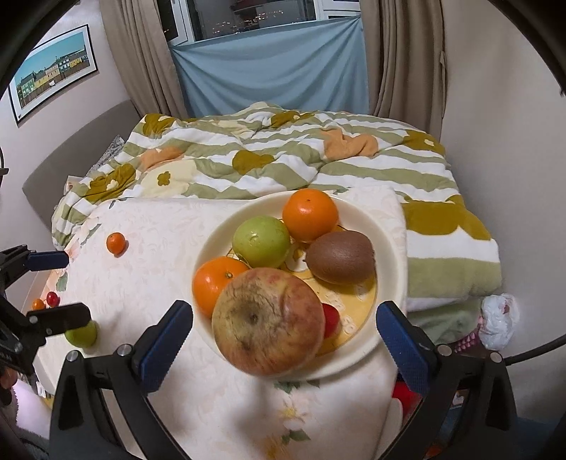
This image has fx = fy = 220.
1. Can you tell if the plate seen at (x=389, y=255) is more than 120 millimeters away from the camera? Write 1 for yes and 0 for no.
1
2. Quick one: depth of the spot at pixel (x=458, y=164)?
713 millimeters
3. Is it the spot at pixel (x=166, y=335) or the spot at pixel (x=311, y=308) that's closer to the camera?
the spot at pixel (x=166, y=335)
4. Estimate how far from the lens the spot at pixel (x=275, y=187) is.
554 millimeters
